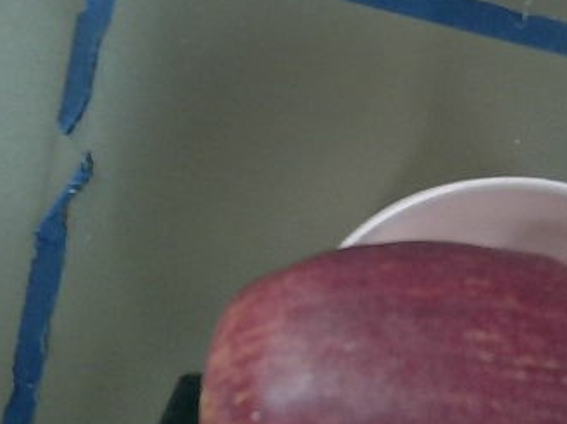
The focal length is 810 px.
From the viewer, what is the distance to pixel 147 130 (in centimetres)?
25.4

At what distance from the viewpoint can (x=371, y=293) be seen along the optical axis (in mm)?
123

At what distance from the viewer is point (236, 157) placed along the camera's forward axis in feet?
0.837

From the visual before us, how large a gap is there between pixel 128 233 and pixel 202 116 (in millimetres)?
45

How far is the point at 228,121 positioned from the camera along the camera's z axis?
25.3 cm

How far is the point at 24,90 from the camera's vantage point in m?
0.252

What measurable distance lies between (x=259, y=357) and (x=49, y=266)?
159mm

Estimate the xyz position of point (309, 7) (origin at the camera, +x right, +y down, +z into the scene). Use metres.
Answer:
(0.008, -0.062, 0.245)

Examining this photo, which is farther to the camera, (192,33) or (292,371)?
(192,33)

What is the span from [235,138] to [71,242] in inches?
2.45

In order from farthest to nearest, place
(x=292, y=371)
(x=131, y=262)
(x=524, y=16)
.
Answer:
(x=131, y=262)
(x=524, y=16)
(x=292, y=371)

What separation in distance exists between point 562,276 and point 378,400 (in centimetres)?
4.0

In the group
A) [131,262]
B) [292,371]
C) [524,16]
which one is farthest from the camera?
[131,262]

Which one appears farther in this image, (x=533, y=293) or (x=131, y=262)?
(x=131, y=262)

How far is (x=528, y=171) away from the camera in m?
0.254

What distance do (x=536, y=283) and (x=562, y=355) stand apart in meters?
0.014

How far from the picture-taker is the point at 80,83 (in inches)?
9.90

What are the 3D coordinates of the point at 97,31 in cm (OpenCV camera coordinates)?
(-5.6, -5.4, 24.8)

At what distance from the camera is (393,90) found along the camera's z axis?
9.81 inches

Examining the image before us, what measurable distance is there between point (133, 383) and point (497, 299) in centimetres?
17.8

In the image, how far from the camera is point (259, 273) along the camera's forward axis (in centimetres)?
26.3

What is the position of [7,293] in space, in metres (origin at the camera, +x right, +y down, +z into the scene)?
(-0.088, 0.026, 0.267)

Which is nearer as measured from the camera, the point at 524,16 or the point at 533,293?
the point at 533,293
